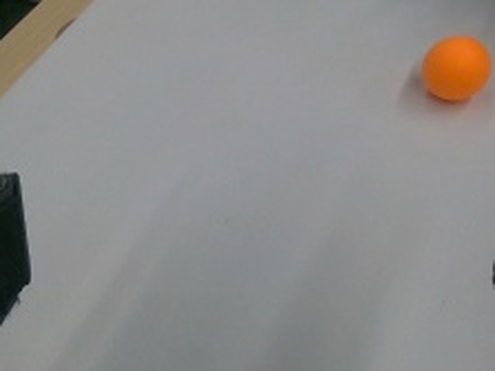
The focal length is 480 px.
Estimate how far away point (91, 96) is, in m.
0.397
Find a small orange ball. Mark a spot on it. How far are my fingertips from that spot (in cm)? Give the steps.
Where the fingertips would meet: pixel (259, 191), depth ≈ 11.4 cm
Small orange ball: pixel (458, 60), depth ≈ 29.0 cm
Forward = object depth - fingertip depth = 29.0 - 11.4 = 17.6 cm
Right of the fingertips ≈ 13.6 cm
Down from the fingertips ≈ -6.7 cm
Total distance = √(forward² + right² + down²) = √(17.6² + 13.6² + (-6.7)²) = 23.2 cm
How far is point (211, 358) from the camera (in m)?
0.253
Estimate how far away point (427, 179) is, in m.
0.288
